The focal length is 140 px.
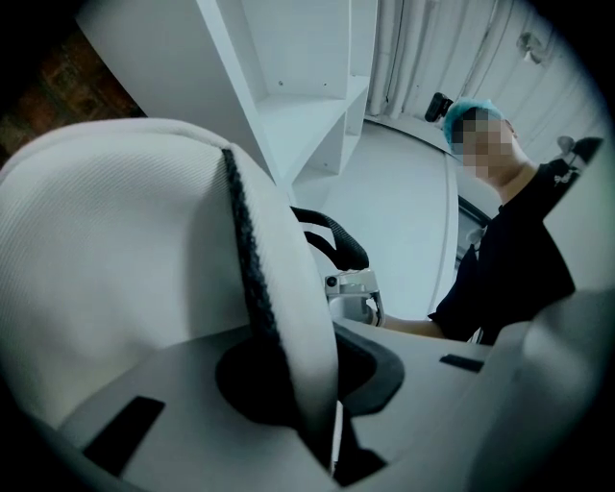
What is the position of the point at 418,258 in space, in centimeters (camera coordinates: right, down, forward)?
(65.9, 7.4, 74.0)

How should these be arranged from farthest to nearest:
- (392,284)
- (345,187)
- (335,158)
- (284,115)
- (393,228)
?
(345,187) > (393,228) > (392,284) > (335,158) > (284,115)

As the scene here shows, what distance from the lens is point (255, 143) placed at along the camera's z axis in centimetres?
12.9

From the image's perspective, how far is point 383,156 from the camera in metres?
0.99

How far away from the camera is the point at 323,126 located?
0.24 m

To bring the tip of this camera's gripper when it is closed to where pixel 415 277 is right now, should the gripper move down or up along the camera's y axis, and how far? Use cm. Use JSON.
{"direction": "down", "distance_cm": 12.8}

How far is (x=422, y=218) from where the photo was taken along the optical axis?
31.91 inches

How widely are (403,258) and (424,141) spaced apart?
4.342 feet

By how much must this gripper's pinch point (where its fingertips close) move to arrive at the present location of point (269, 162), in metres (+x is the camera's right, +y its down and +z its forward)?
(-0.054, -0.154, 0.050)

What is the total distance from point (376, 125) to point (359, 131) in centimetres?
96.8

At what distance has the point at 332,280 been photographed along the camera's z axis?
230 millimetres

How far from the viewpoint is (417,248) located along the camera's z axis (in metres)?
0.76

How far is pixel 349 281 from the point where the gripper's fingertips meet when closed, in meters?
0.13

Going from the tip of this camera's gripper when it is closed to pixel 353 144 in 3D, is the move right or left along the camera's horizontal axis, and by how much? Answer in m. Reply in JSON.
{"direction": "right", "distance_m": 0.213}

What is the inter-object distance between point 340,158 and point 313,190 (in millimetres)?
153

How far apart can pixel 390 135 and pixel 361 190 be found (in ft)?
2.70

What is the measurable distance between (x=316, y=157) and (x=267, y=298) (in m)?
0.57

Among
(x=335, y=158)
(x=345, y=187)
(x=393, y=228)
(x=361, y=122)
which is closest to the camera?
(x=335, y=158)

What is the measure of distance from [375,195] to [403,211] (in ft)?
0.70

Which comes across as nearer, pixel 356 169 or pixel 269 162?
pixel 269 162

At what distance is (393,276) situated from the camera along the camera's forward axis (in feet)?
2.38

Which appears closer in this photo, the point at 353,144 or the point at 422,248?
the point at 353,144

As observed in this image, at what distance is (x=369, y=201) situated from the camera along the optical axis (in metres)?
0.88

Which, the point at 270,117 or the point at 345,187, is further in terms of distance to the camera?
the point at 345,187

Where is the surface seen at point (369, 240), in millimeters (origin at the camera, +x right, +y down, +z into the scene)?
(356, -28, 798)

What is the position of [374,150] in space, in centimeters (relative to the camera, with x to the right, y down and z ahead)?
(55.6, -79.5, 102.1)

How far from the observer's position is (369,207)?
862mm
